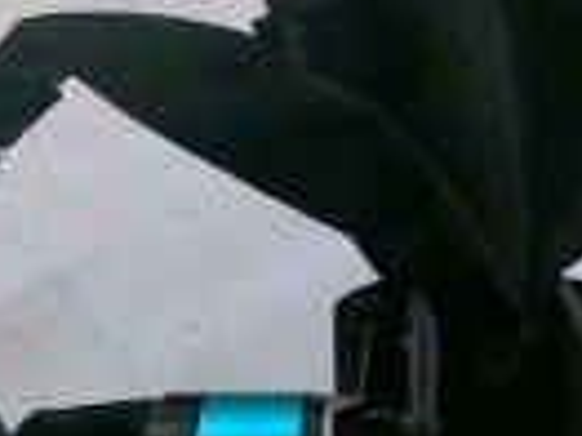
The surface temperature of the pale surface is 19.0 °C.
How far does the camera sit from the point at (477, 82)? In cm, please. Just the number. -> 8.3
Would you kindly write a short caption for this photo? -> Dark, folded material lies across a pale, faintly marked surface.
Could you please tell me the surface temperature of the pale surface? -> The surface temperature of the pale surface is 19.0 °C.
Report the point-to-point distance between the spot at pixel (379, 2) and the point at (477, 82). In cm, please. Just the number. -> 1.1
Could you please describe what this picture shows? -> A blurry close-up shows dark, folded fabric-like material over a pale, lightly marked surface, with a black object bearing a bright blue band at the bottom edge.
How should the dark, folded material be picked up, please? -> Gently pinch a raised fold.
